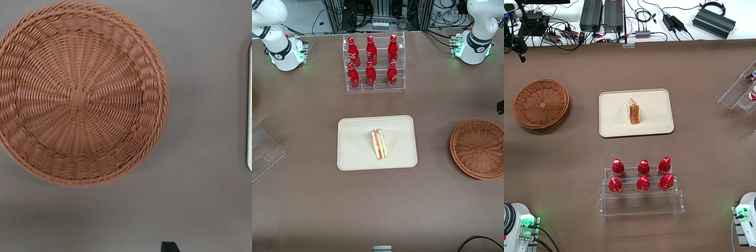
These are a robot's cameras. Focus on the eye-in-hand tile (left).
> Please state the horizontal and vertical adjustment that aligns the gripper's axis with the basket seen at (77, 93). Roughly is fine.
About 25 millimetres to the left and 102 millimetres up.
